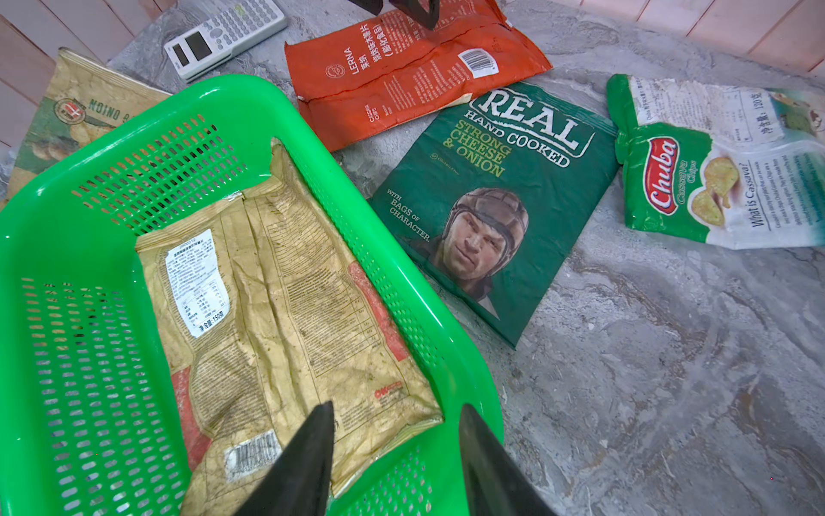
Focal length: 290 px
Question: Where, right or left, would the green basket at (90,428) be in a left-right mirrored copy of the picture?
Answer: right

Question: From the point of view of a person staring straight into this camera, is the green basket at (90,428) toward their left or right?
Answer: right

